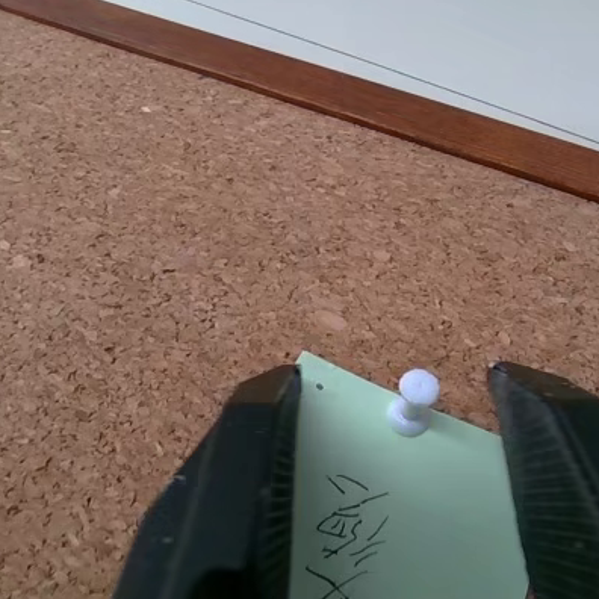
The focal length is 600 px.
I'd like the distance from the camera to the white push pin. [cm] 10.1
